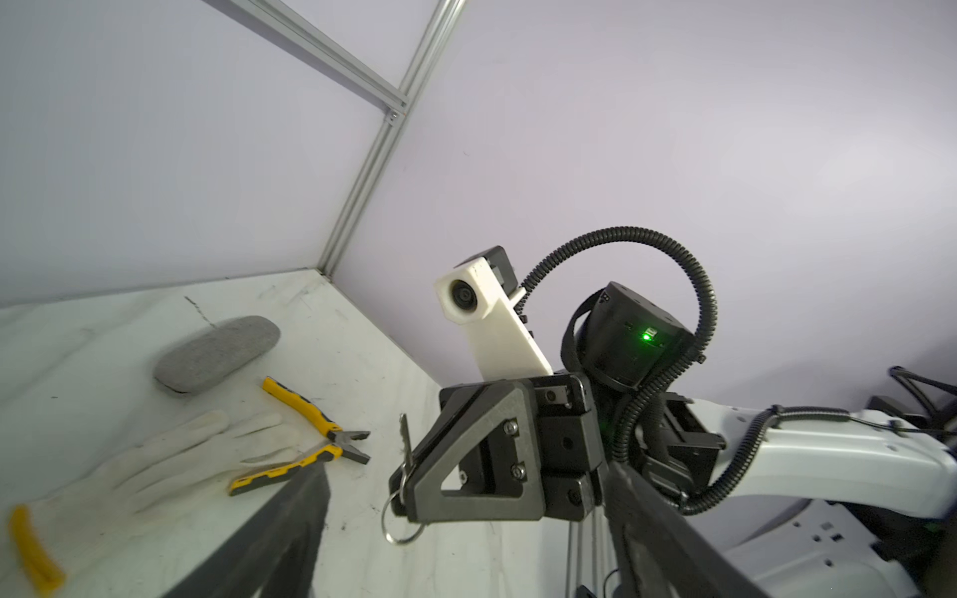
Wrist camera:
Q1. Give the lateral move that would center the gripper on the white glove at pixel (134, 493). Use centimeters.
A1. For the white glove at pixel (134, 493): 29.1 centimeters to the left.

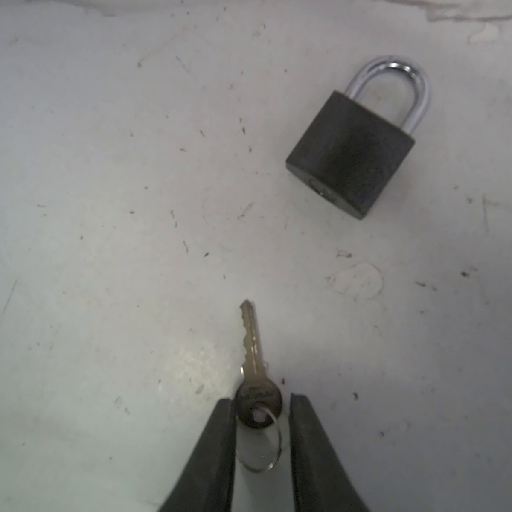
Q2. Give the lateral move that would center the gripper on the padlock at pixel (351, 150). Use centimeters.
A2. For the padlock at pixel (351, 150): 3.1 centimeters to the right.

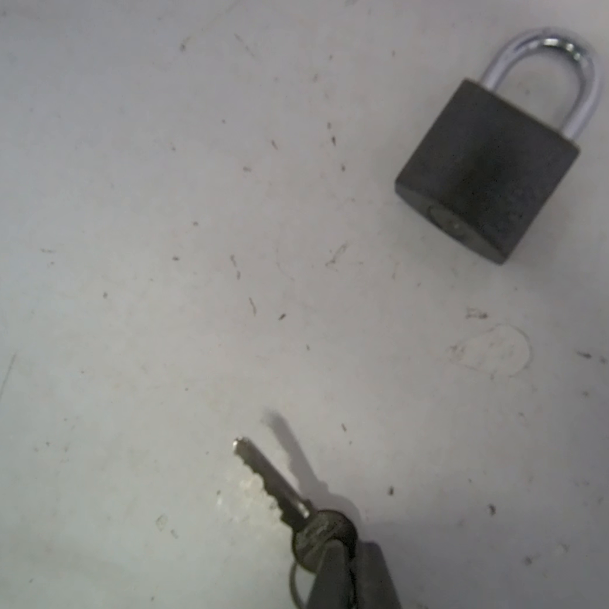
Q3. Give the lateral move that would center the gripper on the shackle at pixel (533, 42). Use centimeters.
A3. For the shackle at pixel (533, 42): 4.9 centimeters to the right.

